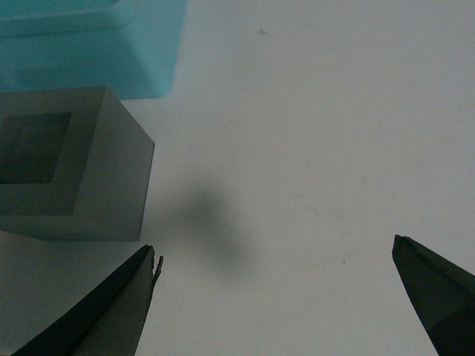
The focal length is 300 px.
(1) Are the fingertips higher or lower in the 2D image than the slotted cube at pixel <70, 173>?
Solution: lower
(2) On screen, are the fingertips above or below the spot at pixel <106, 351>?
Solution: above
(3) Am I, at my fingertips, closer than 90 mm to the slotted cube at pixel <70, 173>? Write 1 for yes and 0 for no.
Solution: 0
